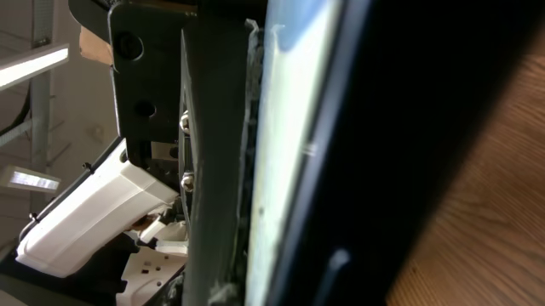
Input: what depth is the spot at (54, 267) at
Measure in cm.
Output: 29.0cm
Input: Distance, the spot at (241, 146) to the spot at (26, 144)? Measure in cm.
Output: 407.9cm
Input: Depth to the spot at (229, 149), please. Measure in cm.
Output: 7.5cm
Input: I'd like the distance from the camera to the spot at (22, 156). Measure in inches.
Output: 121.1in
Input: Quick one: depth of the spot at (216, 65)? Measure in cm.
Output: 8.5cm
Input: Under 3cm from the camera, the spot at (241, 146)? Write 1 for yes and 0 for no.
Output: 0
